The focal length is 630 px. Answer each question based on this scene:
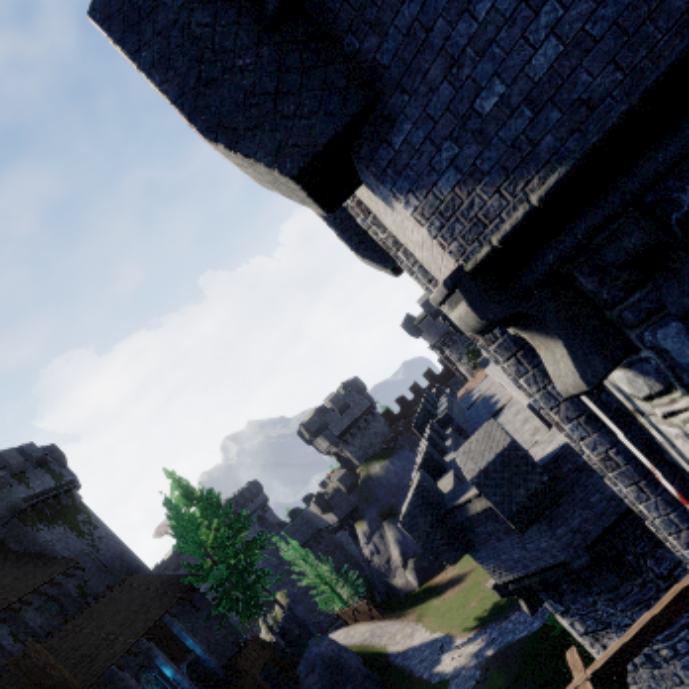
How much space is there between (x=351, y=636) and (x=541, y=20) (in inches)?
2150

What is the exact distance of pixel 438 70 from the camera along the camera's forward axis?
4.05 meters

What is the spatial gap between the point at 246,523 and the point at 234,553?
414 cm

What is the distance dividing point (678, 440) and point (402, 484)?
53398 mm

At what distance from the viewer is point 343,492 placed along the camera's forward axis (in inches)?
2365

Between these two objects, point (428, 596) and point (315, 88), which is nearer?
point (315, 88)

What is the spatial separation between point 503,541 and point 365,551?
45.1 metres

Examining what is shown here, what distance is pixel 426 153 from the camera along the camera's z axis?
4418 mm

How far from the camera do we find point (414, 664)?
40.9 m

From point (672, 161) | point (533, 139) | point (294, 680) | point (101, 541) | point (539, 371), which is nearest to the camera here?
point (672, 161)

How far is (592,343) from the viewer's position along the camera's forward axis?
464 cm

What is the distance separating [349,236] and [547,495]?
7.28 metres

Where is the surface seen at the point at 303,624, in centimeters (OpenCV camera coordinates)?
(-262, 2012, 4590)

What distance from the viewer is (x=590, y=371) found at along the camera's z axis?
4.59m

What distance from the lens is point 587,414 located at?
6.51 metres

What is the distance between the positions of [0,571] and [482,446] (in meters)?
35.9

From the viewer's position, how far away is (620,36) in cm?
325

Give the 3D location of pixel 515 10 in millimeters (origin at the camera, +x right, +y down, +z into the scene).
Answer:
(990, -1897, 3548)

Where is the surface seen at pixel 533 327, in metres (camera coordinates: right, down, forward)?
(1.50, -0.13, 4.82)

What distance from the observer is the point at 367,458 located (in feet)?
199

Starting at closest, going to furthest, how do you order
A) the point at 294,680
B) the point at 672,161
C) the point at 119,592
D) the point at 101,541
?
1. the point at 672,161
2. the point at 294,680
3. the point at 119,592
4. the point at 101,541

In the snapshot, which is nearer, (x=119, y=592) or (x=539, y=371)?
(x=539, y=371)

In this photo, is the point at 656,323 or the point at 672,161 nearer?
the point at 672,161
